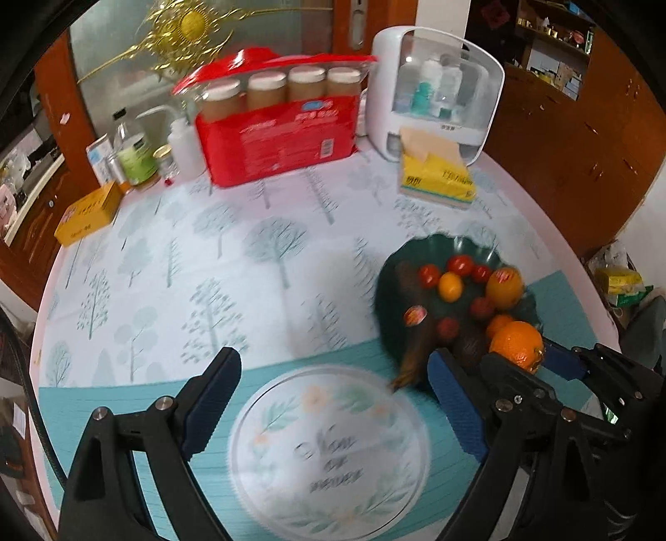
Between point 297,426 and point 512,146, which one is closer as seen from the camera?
point 297,426

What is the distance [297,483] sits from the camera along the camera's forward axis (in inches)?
7.38

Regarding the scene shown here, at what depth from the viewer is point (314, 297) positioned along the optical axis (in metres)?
0.299

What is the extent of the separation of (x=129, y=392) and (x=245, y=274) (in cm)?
22.0

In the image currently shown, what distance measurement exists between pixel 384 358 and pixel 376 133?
1.375ft

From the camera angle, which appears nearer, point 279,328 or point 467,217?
point 279,328

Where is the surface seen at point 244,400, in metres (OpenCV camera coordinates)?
(-0.088, 0.120, 0.231)

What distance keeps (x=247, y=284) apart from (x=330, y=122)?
299mm

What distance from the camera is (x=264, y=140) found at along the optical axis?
351 millimetres

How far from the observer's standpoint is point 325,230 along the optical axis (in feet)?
1.171

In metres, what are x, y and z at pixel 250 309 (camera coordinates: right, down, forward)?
(-0.095, 0.032, 0.287)

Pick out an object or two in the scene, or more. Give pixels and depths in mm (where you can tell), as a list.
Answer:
- yellow tissue pack (437, 178): 368 mm
- white floral plate (328, 453): 207 mm
- white dispenser box (437, 91): 371 mm
- yellow box (87, 212)

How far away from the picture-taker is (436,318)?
28.0 centimetres

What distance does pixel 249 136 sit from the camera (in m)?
0.332

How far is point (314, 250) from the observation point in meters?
0.337

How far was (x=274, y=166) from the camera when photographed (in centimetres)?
40.8

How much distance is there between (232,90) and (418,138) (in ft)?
1.004

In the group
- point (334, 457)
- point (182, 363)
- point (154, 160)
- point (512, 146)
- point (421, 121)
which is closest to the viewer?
point (334, 457)
